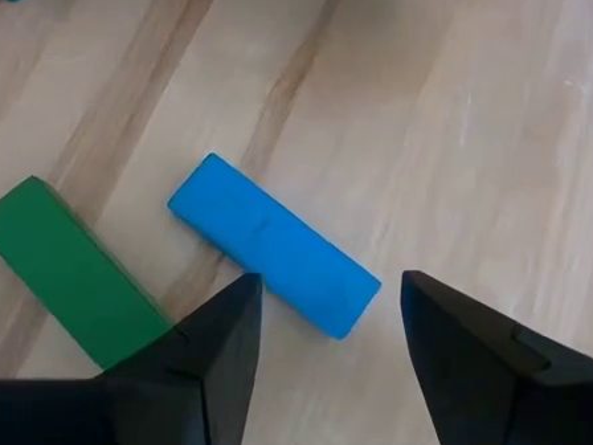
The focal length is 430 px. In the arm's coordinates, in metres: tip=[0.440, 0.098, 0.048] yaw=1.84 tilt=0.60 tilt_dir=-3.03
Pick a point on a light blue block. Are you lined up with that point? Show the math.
Light blue block: pixel (275, 247)
Spot straight below the gripper: (309, 295)
Gap right in the image ≈ -0.011 m
Gap up in the image ≈ 0.016 m
Image right, in the arm's axes = (cos(yaw), sin(yaw)) = (cos(1.84), sin(1.84)) = (-0.266, 0.964)
Image up, in the arm's axes = (-sin(yaw), cos(yaw)) = (-0.964, -0.266)
Move = gap right · image right + gap up · image up = -0.011 · (-0.266, 0.964) + 0.016 · (-0.964, -0.266) = (-0.012, -0.015) m
Goal = tip + move = (0.440, 0.098) + (-0.012, -0.015) = (0.428, 0.083) m
Distance to move = √((-0.012)² + (-0.015)²) = 0.019 m
Lined up (within 0.02 m)? 0.019 < 0.02, so yes
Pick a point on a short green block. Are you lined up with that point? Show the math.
Short green block: pixel (69, 274)
Spot straight below the gripper: (309, 295)
Gap right in the image ≈ -0.076 m
Gap up in the image ≈ 0.005 m
Image right, in the arm's axes = (cos(yaw), sin(yaw)) = (cos(1.84), sin(1.84)) = (-0.266, 0.964)
Image up, in the arm's axes = (-sin(yaw), cos(yaw)) = (-0.964, -0.266)
Move = gap right · image right + gap up · image up = -0.076 · (-0.266, 0.964) + 0.005 · (-0.964, -0.266) = (0.015, -0.075) m
Goal = tip + move = (0.440, 0.098) + (0.015, -0.075) = (0.455, 0.023) m
Distance to move = √(0.015² + (-0.075)²) = 0.076 m
Lined up (within 0.02 m)? 0.076 ≥ 0.02, so no
